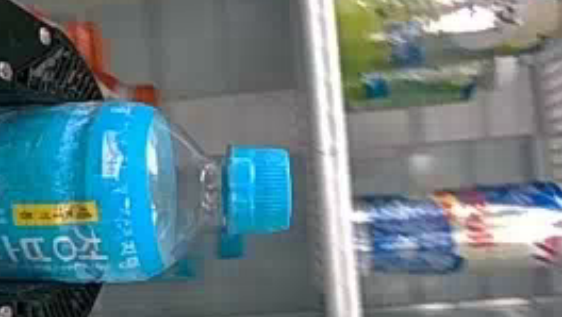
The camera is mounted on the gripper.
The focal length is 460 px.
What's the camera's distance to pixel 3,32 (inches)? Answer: roughly 4.9 in
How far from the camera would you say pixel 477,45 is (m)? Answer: roughly 0.305 m
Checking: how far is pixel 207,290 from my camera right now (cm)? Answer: roughly 55.6 cm
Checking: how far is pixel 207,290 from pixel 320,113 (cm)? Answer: roughly 38.5 cm
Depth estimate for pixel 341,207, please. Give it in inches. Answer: roughly 9.1 in
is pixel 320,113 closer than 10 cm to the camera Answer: no
